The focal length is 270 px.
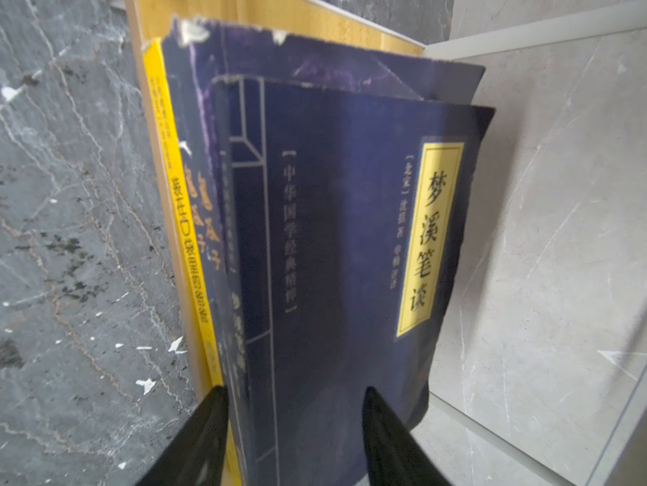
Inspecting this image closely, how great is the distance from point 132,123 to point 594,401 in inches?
19.39

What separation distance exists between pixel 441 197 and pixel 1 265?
18.5 cm

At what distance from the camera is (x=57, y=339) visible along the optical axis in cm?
11.0

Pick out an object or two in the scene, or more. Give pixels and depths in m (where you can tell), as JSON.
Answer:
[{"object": "yellow-spined book", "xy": [177, 201]}, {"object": "navy book", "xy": [344, 253], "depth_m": 0.104}]

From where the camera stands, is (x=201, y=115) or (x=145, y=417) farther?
(x=145, y=417)

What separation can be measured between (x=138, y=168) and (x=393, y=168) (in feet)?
0.371

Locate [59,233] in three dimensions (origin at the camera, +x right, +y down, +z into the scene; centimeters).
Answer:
(-11.0, -0.4, 10.3)

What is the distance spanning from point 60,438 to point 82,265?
0.083 metres

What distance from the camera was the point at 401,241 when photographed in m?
0.126

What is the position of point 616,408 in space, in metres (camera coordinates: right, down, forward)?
(0.312, 0.165, 0.323)

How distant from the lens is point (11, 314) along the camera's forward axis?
0.319 ft

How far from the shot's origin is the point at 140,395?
14.5cm

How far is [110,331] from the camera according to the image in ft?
0.412

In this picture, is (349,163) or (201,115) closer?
(201,115)

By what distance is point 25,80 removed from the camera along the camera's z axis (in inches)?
3.42

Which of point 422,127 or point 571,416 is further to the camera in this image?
point 571,416

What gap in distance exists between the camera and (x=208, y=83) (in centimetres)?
6.2

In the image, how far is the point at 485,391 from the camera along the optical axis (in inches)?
16.18
